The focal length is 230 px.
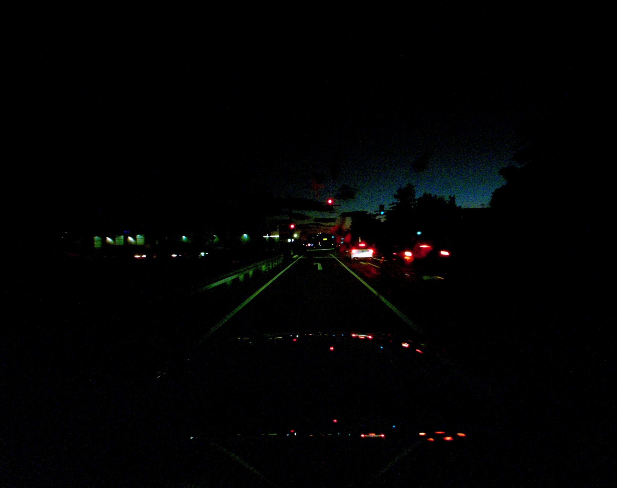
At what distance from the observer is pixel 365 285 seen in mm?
8042

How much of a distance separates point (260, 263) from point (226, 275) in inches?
156

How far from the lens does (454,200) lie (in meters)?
33.3

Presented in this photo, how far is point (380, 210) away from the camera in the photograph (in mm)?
30495

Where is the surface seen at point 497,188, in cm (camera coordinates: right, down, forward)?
(4081, -1181, 5105)

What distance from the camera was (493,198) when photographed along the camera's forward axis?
171 ft

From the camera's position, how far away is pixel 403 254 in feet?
25.6

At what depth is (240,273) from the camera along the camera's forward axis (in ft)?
25.5

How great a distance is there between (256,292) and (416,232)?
41.2 m

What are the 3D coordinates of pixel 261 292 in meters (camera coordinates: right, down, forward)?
(-1.58, 1.53, 7.18)

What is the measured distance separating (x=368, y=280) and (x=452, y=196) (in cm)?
3113

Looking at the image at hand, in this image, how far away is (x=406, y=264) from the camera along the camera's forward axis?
7489 millimetres

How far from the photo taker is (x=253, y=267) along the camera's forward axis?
30.9 ft

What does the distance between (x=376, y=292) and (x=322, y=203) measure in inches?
834

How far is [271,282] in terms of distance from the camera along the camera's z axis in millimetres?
9007

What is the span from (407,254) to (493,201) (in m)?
58.8

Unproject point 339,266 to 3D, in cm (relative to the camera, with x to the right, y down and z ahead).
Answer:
(170, 149, 1474)
